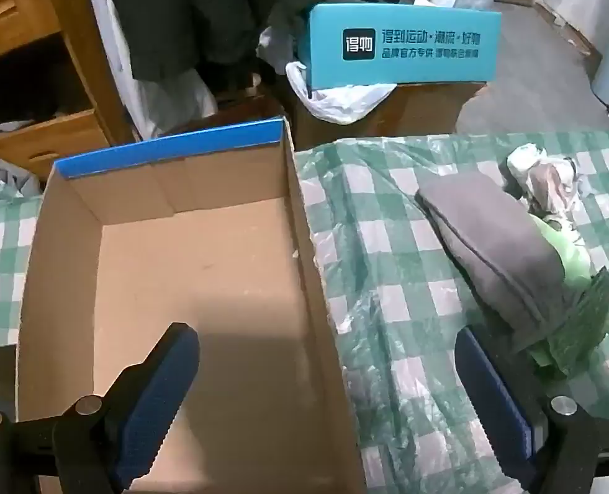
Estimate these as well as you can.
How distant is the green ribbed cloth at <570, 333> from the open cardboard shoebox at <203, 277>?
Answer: 34.6 cm
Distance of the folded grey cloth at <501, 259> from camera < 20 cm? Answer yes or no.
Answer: no
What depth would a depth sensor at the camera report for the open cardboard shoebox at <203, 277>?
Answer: 35.8 cm
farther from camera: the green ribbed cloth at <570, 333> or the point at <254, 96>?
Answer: the point at <254, 96>
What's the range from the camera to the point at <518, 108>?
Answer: 100.6 cm
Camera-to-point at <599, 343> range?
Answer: 29.1 cm
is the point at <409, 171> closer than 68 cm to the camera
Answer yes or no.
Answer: yes
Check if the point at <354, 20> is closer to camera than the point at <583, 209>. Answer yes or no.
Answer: no
